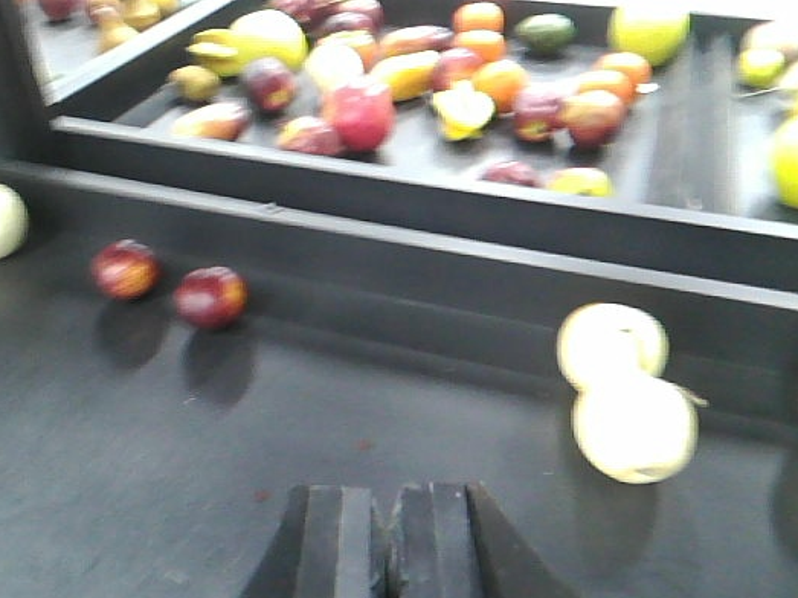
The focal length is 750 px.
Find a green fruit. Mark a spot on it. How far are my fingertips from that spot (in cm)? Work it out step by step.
Where the fingertips would meet: at (384, 524), depth ≈ 12.0 cm
Green fruit: at (545, 32), depth ≈ 128.3 cm
Forward = object depth - fingertip depth = 128.3 - 12.0 = 116.3 cm
Right of the fingertips ≈ 27.3 cm
Down from the fingertips ≈ -54.7 cm
Distance = √(forward² + right² + down²) = √(116.3² + 27.3² + (-54.7)²) = 131.4 cm
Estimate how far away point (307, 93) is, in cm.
119.7
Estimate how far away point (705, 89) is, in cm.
112.1
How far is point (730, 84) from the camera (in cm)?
111.1
